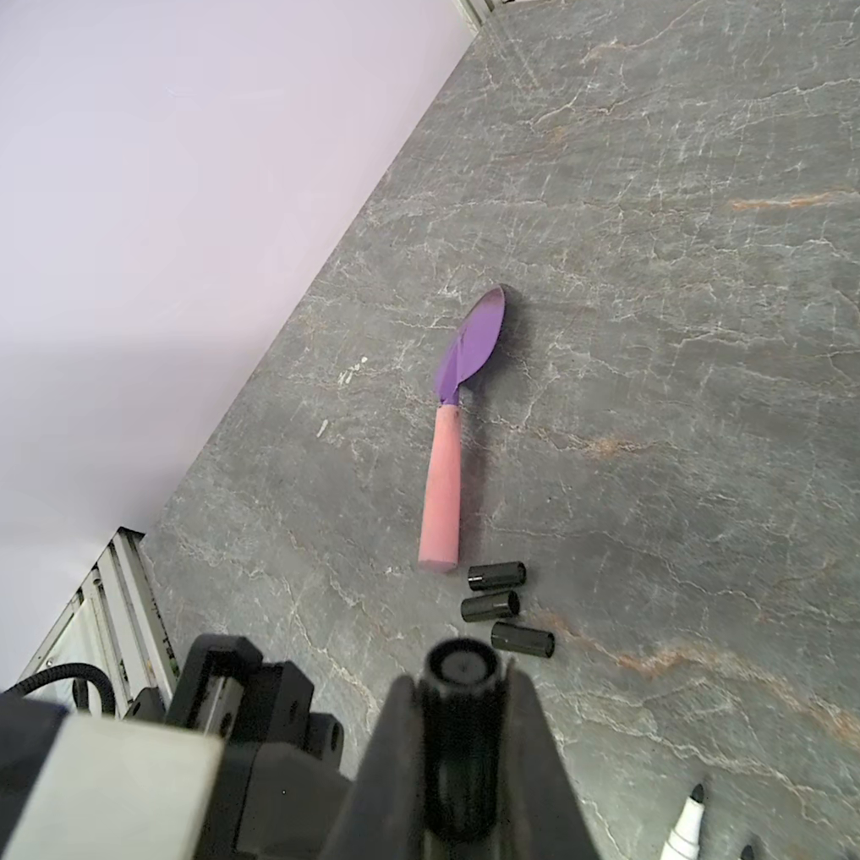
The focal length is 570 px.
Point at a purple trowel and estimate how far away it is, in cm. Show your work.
Location: (472, 347)
Opposite edges: (427, 569), (478, 301)
Size in the image = √((478 - 427)² + (569 - 301)²) = 273 px
True size ≈ 19.2 cm
Depth = focal length × true size / size in the image = 570 × 19.2 / 273 = 40.1 cm
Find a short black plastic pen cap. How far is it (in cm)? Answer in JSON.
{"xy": [494, 576], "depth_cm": 33.6}
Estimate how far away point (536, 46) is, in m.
0.571
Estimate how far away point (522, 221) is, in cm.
47.0
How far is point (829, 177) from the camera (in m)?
0.330
